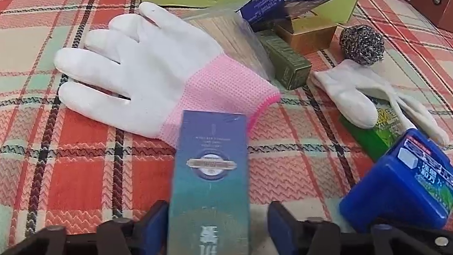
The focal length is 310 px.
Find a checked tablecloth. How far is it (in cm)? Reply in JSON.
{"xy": [14, 166], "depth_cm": 16.0}
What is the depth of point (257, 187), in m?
0.183
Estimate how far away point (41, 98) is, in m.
0.205
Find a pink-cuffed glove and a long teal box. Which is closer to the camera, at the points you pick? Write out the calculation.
Pink-cuffed glove: pixel (156, 70), depth: about 21.3 cm
Long teal box: pixel (209, 183), depth: about 14.3 cm
Compare the depths: 14.3 < 21.3
Answer: long teal box
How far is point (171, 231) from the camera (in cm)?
12.3
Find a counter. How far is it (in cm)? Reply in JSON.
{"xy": [14, 141], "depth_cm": 17.1}
